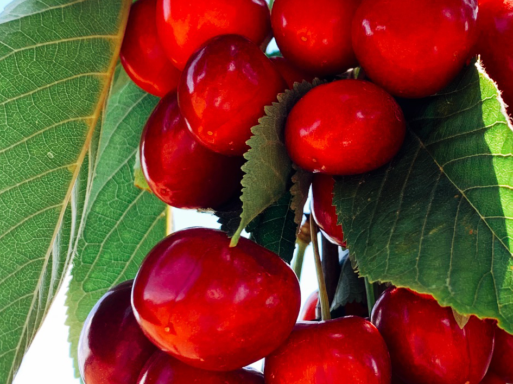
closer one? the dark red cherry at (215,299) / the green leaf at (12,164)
the dark red cherry
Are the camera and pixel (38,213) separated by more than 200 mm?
yes
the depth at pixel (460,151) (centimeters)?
22.2 cm
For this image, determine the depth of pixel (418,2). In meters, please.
0.226 m
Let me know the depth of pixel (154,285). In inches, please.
8.8 in
